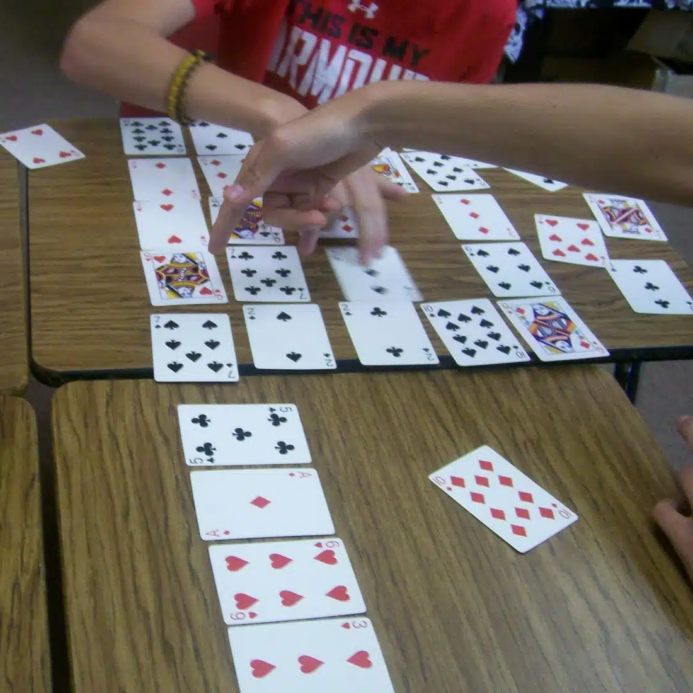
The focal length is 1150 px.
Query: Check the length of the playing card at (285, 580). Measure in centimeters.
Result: 8.3 centimeters
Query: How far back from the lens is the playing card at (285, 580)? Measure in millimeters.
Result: 663 millimeters
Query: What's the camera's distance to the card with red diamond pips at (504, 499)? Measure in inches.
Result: 28.1 inches
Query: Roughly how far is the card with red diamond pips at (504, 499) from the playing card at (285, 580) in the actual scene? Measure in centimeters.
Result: 15.3 centimeters
